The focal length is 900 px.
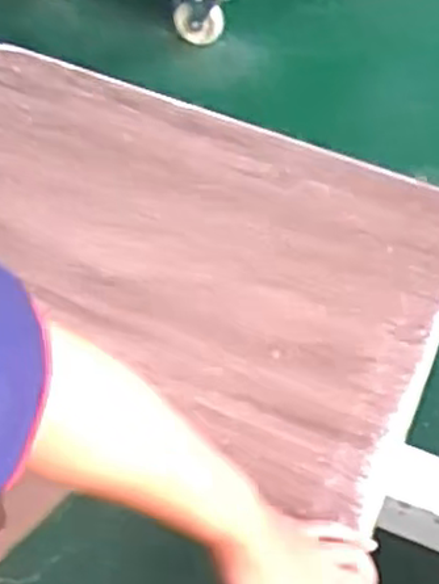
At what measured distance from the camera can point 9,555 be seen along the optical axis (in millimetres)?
1618

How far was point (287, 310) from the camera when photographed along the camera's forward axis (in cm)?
91.2

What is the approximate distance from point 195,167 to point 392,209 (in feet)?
0.771

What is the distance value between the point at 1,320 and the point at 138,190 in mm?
610

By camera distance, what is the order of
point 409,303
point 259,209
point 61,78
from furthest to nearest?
point 61,78 > point 259,209 > point 409,303

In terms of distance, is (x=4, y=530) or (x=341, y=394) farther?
(x=4, y=530)

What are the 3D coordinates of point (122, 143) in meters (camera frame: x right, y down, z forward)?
(-0.115, -0.176, 1.088)

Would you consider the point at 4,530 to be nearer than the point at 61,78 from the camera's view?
No

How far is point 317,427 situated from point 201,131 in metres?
0.445

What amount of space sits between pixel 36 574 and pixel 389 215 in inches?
38.51

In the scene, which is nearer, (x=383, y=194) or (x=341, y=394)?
(x=341, y=394)

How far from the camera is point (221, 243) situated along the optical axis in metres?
0.973

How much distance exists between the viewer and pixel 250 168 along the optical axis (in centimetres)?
108.6

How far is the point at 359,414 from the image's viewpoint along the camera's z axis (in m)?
0.827

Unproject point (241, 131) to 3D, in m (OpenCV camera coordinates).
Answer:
(0.027, -0.195, 1.114)

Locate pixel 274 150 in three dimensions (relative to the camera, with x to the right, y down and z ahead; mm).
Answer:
(66, -171, 1102)

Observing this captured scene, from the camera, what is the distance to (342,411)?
828mm

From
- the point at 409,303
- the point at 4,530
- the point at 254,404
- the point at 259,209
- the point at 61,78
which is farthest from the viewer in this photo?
the point at 4,530

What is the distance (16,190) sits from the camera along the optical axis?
1013 millimetres

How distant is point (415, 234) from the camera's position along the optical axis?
39.83 inches

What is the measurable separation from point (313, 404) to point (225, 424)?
0.284 feet

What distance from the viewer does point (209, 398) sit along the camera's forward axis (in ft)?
2.708

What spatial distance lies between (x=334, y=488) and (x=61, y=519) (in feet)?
3.234
